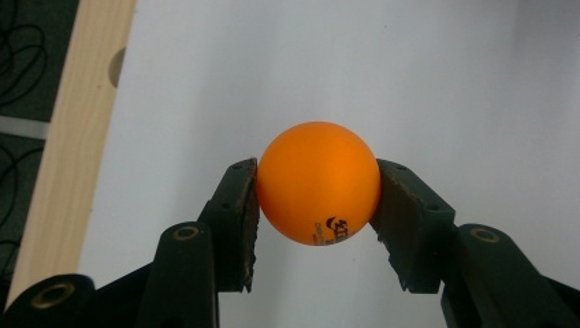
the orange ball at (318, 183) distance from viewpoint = 0.075 meters.
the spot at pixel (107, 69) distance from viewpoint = 0.322 meters.
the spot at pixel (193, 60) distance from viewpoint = 0.277 meters.
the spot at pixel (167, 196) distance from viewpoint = 0.267 meters.
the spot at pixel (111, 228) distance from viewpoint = 0.275 meters.
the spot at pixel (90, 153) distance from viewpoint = 0.313 meters.
